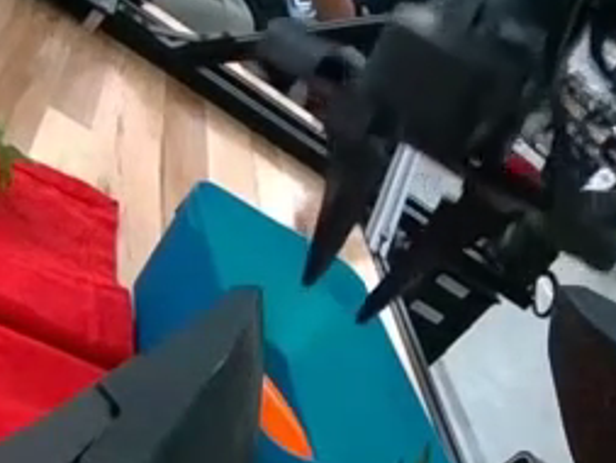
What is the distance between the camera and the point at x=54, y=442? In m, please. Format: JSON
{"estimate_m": 0.066}
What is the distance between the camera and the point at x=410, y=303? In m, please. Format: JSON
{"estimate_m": 0.917}
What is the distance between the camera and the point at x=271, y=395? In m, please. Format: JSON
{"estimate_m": 0.365}
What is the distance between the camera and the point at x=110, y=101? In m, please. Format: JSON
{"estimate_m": 0.616}
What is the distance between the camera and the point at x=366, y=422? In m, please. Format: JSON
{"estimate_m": 0.422}
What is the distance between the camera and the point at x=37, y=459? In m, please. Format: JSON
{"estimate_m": 0.062}
